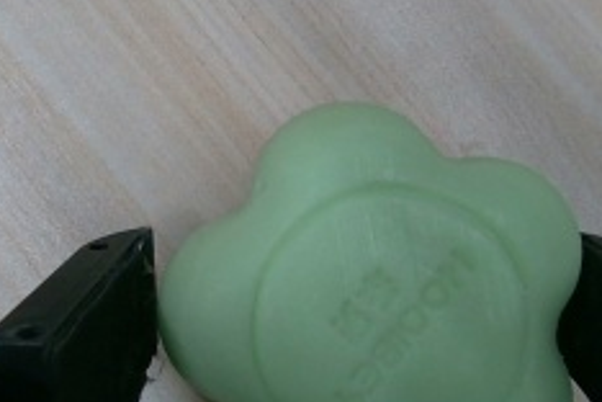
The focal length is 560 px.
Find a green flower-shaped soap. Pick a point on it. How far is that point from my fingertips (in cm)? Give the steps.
Where the fingertips would meet: at (346, 251), depth ≈ 11.2 cm
Green flower-shaped soap: at (361, 300), depth ≈ 7.7 cm
Forward = object depth - fingertip depth = 7.7 - 11.2 = -3.5 cm
Right of the fingertips ≈ -0.1 cm
Down from the fingertips ≈ 0.5 cm
Straight-line distance = √(forward² + right² + down²) = √((-3.5)² + (-0.1)² + 0.5²) = 3.5 cm
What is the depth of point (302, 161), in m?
0.080
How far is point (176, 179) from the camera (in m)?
0.112
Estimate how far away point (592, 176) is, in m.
0.116
